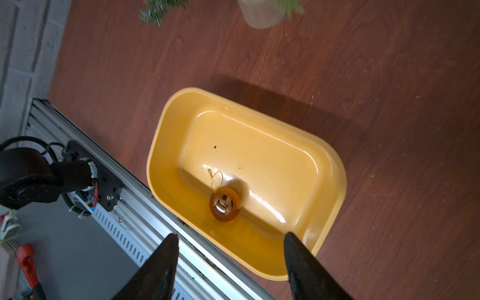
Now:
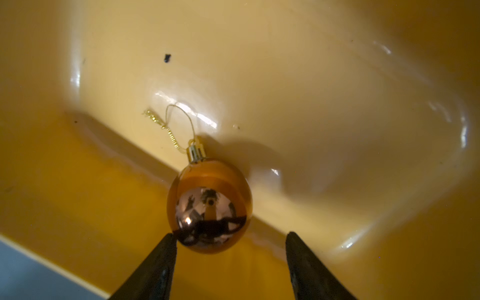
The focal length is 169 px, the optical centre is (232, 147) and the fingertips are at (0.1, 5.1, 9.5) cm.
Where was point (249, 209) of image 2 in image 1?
[239, 204]
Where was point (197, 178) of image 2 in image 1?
[220, 191]
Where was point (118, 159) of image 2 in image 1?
[193, 187]
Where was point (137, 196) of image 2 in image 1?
[199, 201]
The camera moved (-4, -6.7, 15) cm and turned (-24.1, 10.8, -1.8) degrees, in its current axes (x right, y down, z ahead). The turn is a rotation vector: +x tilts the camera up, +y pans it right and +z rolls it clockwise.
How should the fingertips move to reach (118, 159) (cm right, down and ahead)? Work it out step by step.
In image 1: (193, 187)
Lens distortion: small, but non-square pixels can throw off triangulation
Estimated depth ≈ 12.1 cm
Right of the camera = (x - centre x) · depth / focal length = (118 - 232) · 12.1 / 169 = -8.2 cm
Down from the camera = (y - centre y) · depth / focal length = (159 - 147) · 12.1 / 169 = 0.9 cm
From the fingertips = (right, down, depth) - fingertips = (-8.2, 0.9, 12.1) - (0.1, 5.1, 9.5) = (-8.3, -4.2, 2.6) cm
Between the fingers? no
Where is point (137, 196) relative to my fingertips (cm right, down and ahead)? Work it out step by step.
In image 1: (199, 201)
Lens distortion: small
Corrected for the turn = (199, 201) rotated by (24.1, -10.8, 1.8) degrees = (165, 127)
Disparity in y = 127 - 196 = -69 px
Pixels from centre = 127 - 147 = -20 px
Depth = (focal length · move down - pixels from centre · move ahead) / disparity = (169 · (-6.7) - (-20) · 15) / (-69) = (-1132.3 - (-300)) / (-69) = -832.3 / (-69) = 12.1 cm
Right of the camera ≈ -6.9 cm
Down from the camera ≈ 3.3 cm
From the fingertips = (right, down, depth) - fingertips = (-6.9, 3.3, 12.1) - (0.1, 5.1, 9.5) = (-7.0, -1.8, 2.6) cm
Between the fingers? no
